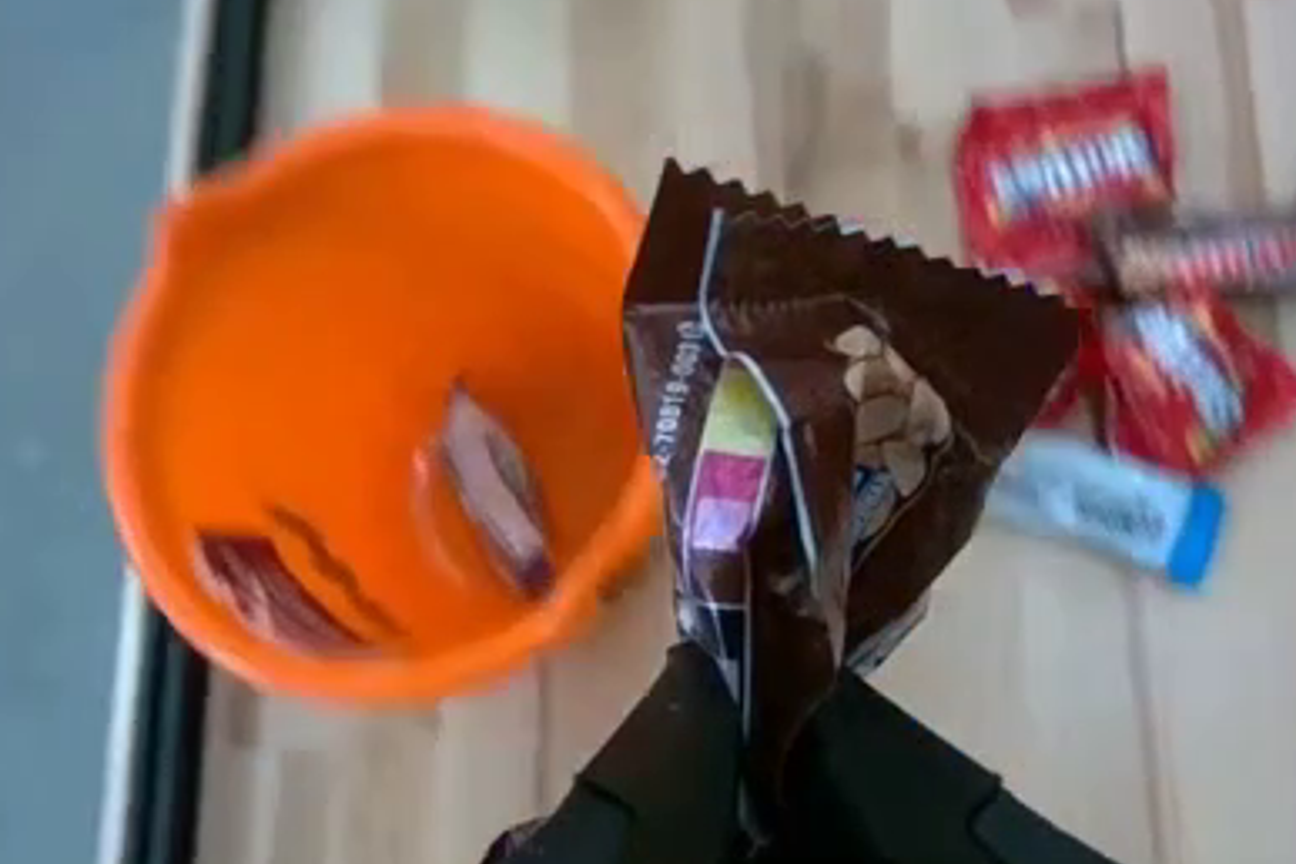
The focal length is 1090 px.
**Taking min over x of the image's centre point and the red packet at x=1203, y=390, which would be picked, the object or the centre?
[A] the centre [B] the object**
A

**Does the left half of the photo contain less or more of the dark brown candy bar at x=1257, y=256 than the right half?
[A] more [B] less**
B

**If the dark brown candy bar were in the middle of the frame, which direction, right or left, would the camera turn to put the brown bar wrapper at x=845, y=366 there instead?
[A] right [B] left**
B

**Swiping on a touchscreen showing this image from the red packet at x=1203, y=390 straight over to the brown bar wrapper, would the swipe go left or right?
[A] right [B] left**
B

